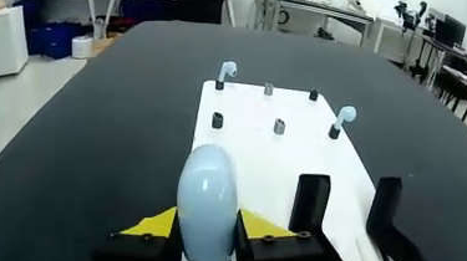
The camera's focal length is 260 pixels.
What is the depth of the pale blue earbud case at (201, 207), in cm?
10.0
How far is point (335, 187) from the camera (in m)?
0.190
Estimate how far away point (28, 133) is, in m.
0.221
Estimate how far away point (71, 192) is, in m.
0.172
